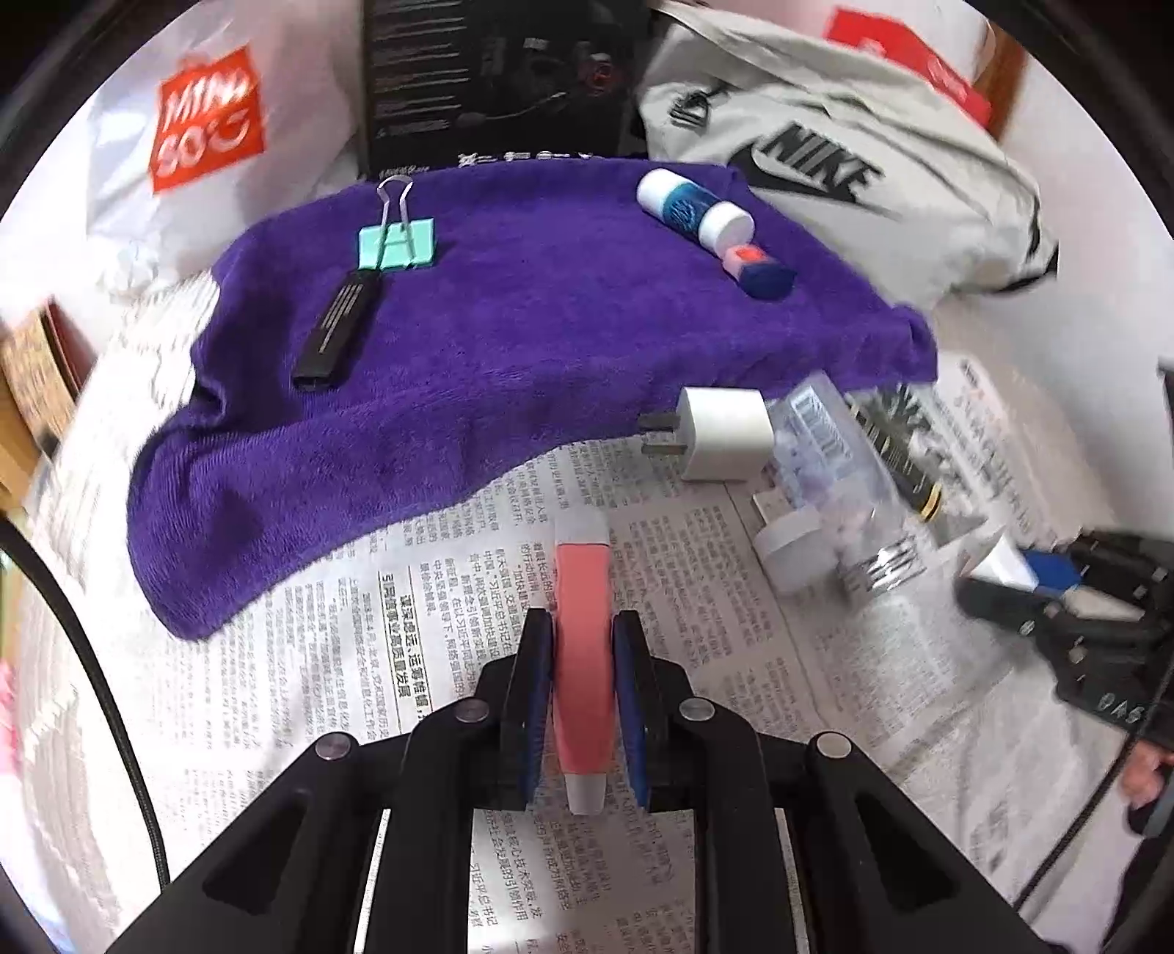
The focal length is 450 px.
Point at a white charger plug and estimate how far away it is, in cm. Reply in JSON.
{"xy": [723, 435], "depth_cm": 13.9}
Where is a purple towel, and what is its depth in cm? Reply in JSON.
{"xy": [560, 316], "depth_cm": 19.0}
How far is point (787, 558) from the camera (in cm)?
12.9
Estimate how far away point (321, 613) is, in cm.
12.0
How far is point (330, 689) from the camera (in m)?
0.109
